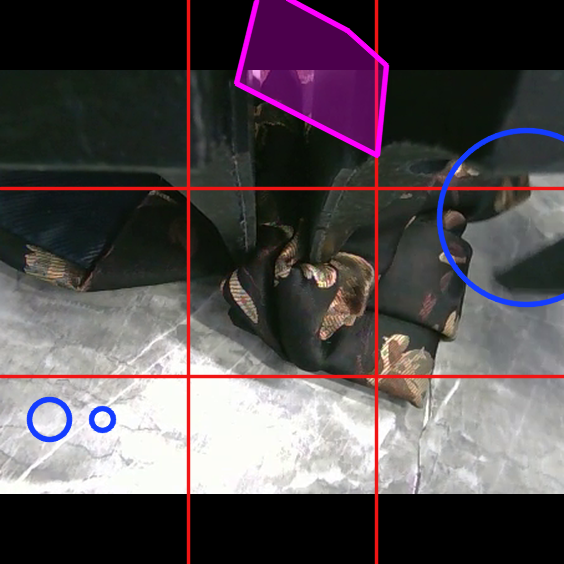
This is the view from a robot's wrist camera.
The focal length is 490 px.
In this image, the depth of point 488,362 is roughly 20.3 centimeters.
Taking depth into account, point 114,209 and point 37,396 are 4.9 centimeters apart.
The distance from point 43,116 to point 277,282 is 9.7 centimeters.
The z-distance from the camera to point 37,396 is 10.9 centimeters.
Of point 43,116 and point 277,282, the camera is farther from point 277,282.
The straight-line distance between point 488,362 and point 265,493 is 11.9 centimeters.
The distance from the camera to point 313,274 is 12.9 centimeters.
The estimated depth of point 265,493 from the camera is 12.8 centimeters.
